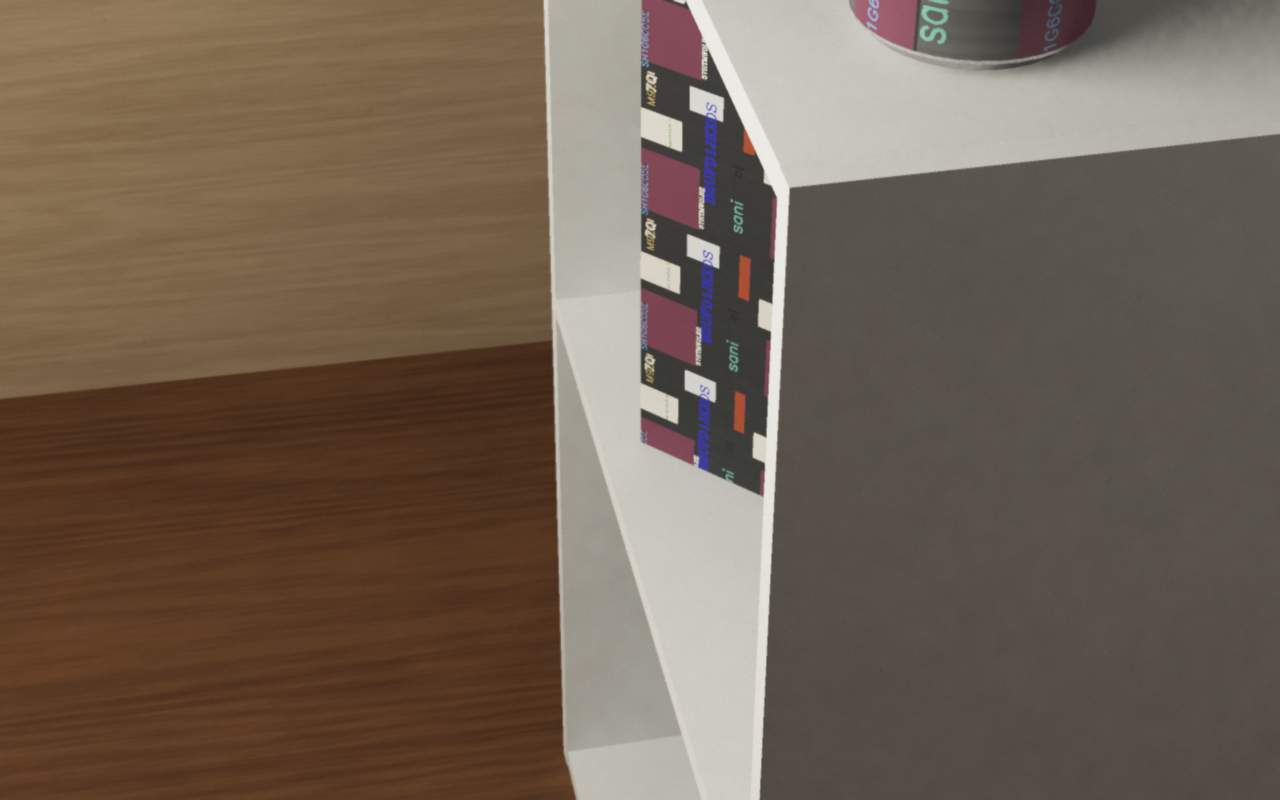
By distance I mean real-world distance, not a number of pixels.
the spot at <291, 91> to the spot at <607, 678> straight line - 16.2 inches
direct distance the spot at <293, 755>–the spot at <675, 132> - 19.6 inches
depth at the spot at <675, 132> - 32.7 inches
